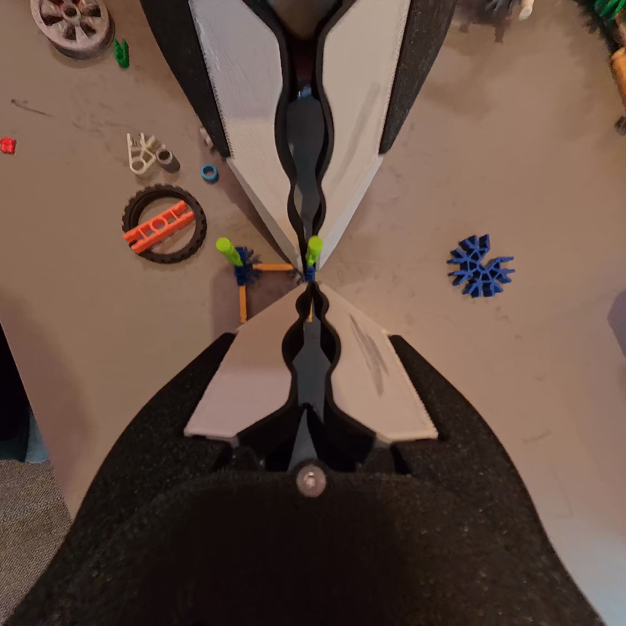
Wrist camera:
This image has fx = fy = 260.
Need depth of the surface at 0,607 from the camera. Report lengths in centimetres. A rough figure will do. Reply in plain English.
Relative to the camera, the surface at 0,607 sits at a depth of 79 cm.
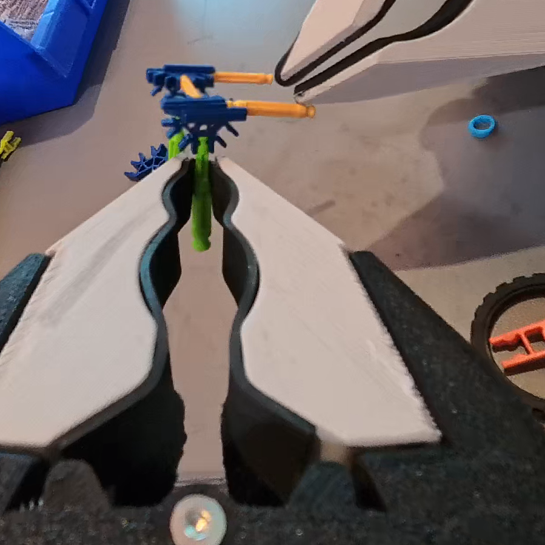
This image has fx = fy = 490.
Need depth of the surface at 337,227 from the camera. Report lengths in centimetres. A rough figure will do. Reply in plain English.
Relative to the camera, the surface at 337,227 sits at a depth of 21 cm.
